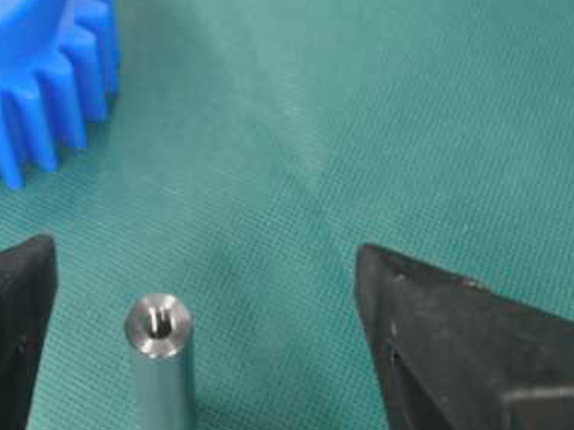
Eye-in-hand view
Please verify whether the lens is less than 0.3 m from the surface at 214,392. yes
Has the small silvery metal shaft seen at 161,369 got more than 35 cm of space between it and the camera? no
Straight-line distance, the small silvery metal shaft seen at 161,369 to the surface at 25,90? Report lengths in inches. about 3.1 in
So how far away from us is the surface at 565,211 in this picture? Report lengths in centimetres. about 23.9 cm
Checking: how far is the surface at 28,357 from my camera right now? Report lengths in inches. about 5.5 in
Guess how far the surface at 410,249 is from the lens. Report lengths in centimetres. about 23.1 cm
